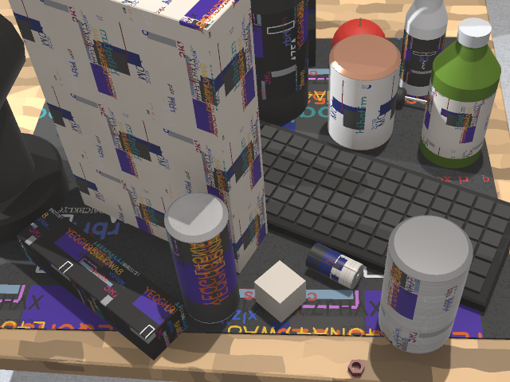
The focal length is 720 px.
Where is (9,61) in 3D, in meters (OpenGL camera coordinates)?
(-0.229, 0.121, -0.671)

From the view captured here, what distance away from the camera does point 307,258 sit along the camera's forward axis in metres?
0.69

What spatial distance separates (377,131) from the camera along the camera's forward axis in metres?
0.79

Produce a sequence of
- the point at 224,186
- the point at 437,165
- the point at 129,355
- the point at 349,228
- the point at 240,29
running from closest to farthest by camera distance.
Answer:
the point at 240,29 < the point at 224,186 < the point at 129,355 < the point at 349,228 < the point at 437,165

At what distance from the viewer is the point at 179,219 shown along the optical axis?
58.6 cm

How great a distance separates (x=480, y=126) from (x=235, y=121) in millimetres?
296

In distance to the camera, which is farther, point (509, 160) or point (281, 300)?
point (509, 160)

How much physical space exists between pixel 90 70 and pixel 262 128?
0.27m

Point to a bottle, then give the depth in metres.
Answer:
(460, 97), 0.707 metres

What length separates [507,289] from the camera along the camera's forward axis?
2.228 ft

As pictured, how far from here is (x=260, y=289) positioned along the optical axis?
2.166 feet

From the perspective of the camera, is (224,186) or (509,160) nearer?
(224,186)

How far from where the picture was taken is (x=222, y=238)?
0.59 metres

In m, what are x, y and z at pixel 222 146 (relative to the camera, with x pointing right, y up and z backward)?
(-0.026, 0.036, -0.573)

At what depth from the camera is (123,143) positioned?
64.8 cm

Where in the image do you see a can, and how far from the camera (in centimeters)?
(423,282), 55.4 centimeters

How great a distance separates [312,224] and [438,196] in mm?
134

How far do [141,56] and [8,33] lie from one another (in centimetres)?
19.8

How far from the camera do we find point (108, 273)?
66.9 centimetres
